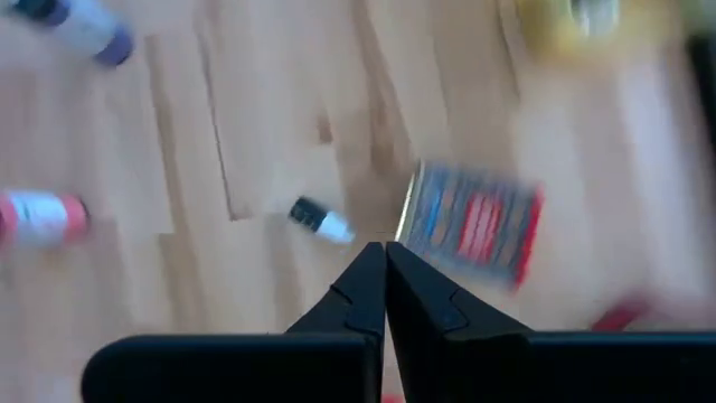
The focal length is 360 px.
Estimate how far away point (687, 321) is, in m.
0.26
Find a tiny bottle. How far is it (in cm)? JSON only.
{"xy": [43, 216], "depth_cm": 23.7}
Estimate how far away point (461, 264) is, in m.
0.23
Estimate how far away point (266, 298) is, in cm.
27.2
